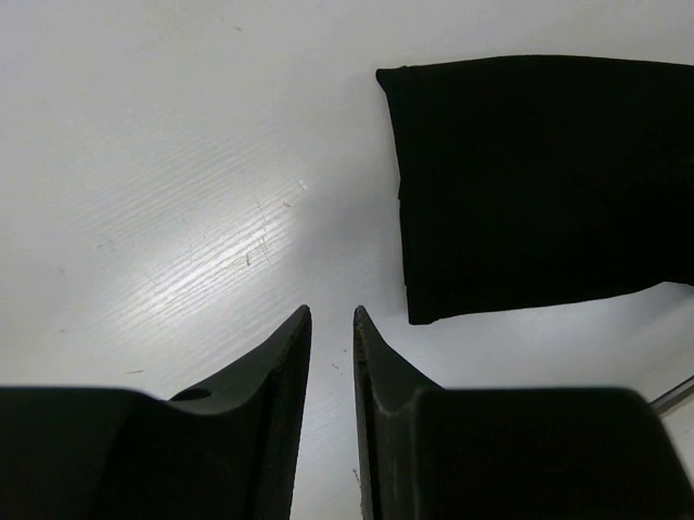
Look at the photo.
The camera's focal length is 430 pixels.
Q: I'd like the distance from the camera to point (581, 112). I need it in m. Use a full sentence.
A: Seen from the camera, point (581, 112) lies at a depth of 0.311 m.
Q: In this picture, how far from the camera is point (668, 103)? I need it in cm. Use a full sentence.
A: The depth of point (668, 103) is 31.6 cm.
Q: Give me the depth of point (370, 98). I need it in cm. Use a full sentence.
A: Point (370, 98) sits 30.4 cm from the camera.
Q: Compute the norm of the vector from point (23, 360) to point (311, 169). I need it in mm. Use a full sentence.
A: The distance from point (23, 360) to point (311, 169) is 246 mm.
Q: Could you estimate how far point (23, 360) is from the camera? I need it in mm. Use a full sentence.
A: From the viewpoint of this photo, point (23, 360) is 300 mm away.
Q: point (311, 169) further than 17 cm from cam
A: Yes.
